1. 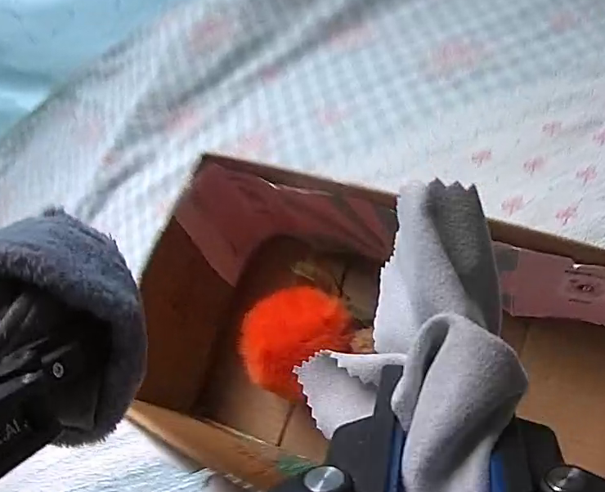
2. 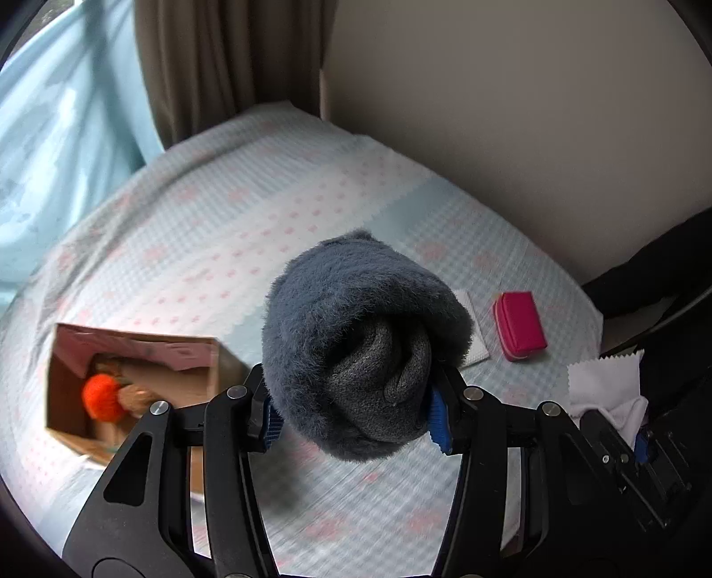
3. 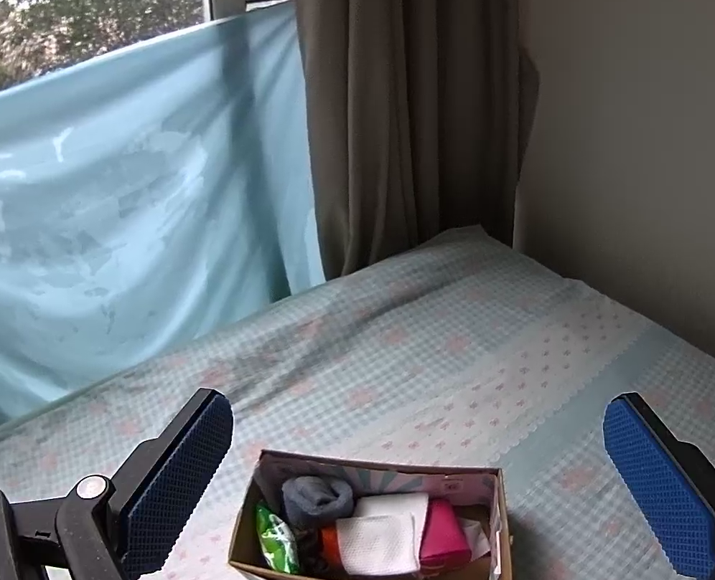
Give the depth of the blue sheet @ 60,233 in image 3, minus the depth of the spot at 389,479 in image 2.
22.2in
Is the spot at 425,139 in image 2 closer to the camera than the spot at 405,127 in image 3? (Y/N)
Y
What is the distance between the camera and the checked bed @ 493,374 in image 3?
Approximately 29.5in
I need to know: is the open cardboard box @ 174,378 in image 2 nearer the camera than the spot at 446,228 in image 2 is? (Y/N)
Y
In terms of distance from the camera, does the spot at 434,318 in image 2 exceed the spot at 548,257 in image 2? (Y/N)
N
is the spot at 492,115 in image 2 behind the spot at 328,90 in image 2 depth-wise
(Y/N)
N
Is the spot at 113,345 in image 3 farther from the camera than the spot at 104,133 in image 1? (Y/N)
Y
